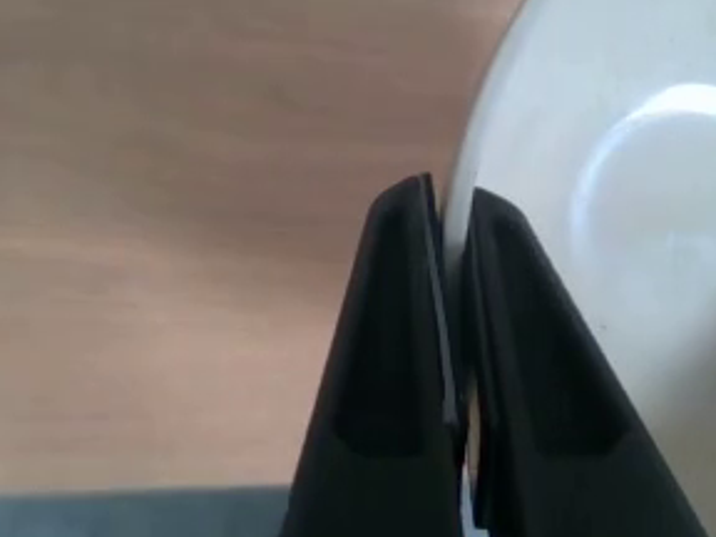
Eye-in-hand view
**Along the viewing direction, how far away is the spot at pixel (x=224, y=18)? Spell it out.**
twenty-five centimetres

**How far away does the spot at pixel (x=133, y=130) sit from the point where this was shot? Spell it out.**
twenty-four centimetres

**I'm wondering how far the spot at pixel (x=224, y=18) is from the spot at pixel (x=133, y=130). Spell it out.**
five centimetres

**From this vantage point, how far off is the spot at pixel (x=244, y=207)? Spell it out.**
twenty-five centimetres

